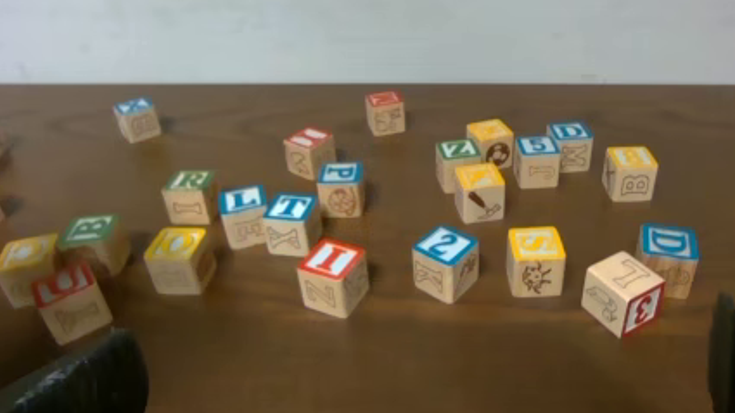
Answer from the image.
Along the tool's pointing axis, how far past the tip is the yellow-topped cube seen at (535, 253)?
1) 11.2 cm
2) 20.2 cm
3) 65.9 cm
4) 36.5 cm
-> 2) 20.2 cm
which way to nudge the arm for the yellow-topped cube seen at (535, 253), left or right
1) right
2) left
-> 1) right
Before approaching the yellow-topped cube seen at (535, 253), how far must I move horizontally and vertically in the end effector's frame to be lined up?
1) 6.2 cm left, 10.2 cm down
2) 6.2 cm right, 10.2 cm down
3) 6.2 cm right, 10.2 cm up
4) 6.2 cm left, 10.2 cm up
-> 2) 6.2 cm right, 10.2 cm down
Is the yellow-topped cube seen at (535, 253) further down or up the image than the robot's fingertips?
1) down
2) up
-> 2) up
